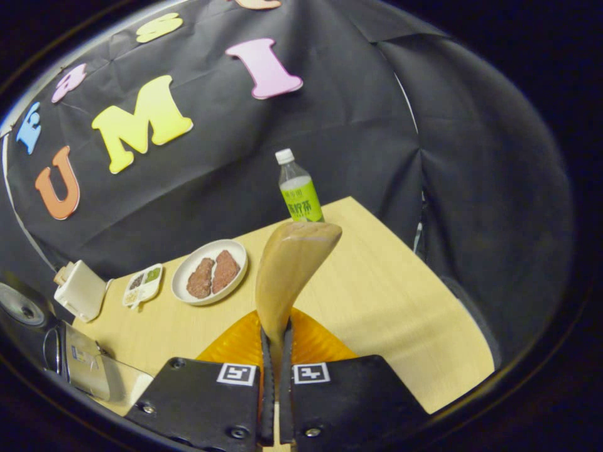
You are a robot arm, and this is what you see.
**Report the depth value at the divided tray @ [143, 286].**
Approx. 39.8 cm.

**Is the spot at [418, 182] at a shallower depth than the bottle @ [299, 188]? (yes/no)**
No.

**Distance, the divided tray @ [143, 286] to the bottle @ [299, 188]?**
Approx. 49.8 cm.

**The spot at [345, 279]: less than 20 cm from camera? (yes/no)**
No.

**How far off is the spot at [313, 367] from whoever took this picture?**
Approx. 6.2 cm.

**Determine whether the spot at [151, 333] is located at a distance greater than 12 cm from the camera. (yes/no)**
Yes.

